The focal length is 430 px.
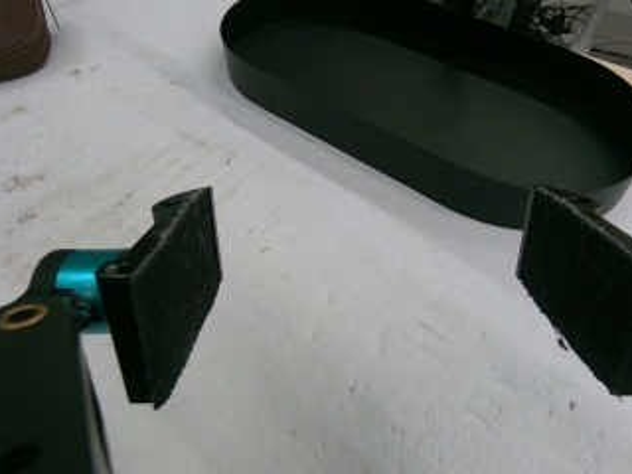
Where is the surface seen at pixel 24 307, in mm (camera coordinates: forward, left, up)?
(71, 47, -11)

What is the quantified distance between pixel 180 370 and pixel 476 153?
0.23 metres

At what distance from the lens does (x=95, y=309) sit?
8.2cm

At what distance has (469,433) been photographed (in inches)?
6.25

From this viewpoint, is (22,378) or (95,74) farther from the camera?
(95,74)

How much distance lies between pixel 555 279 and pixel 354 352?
0.10 m

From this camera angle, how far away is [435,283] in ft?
0.66

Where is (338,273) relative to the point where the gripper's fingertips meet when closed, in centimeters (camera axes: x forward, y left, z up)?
(9.3, 0.3, -1.1)

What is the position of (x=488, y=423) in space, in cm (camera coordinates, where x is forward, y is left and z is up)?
(16.1, -6.6, -7.1)

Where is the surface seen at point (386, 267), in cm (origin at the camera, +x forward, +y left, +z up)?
(20.7, -3.4, -1.5)

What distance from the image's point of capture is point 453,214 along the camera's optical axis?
228mm

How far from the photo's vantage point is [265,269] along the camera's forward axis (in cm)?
20.7

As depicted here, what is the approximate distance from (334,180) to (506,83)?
6.43 inches

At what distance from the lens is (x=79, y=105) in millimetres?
294

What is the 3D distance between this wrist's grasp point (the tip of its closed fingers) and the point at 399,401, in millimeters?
82

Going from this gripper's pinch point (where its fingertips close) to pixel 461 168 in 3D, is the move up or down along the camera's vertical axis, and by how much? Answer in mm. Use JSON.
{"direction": "up", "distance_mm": 40}

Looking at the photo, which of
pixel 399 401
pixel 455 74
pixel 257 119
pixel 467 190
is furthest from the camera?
pixel 455 74

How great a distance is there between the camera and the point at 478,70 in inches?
12.48

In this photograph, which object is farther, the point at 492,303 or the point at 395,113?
the point at 395,113

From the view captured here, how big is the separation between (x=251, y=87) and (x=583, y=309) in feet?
0.82

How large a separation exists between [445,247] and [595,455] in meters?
0.10

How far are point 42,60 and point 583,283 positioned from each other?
383mm

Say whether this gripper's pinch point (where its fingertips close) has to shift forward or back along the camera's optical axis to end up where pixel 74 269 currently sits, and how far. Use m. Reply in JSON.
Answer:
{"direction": "back", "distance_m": 0.027}

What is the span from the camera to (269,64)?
1.063 feet

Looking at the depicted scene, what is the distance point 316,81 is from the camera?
310 millimetres

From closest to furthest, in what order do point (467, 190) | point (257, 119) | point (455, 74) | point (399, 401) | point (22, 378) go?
point (22, 378) → point (399, 401) → point (467, 190) → point (257, 119) → point (455, 74)
